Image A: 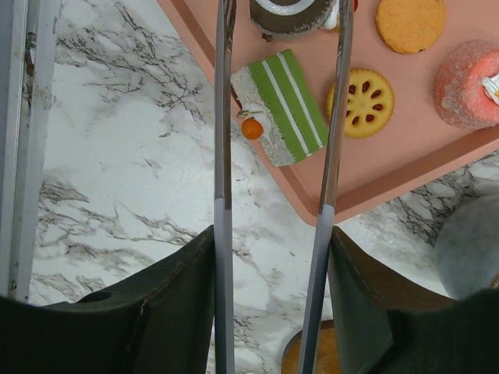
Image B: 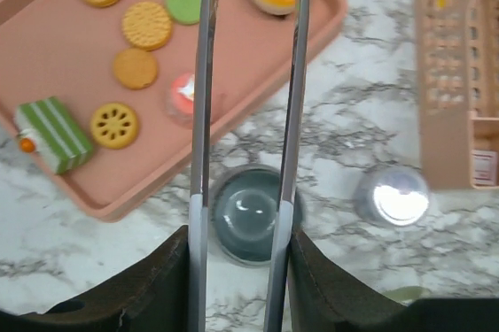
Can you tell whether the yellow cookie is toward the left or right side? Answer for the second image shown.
left
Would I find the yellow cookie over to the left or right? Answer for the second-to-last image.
right
